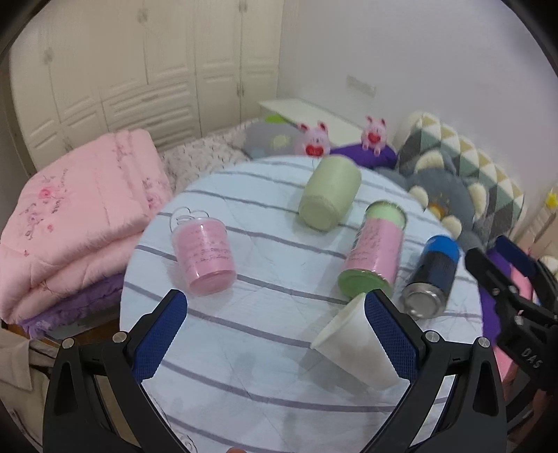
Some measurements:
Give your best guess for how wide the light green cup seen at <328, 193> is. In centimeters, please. approximately 7.3 cm
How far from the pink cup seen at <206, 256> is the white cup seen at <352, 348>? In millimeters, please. approximately 161 mm
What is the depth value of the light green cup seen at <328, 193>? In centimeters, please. approximately 27.2 cm
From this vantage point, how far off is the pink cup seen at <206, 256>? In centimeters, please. approximately 20.5 cm
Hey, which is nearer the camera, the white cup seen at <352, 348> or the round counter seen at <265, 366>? the white cup
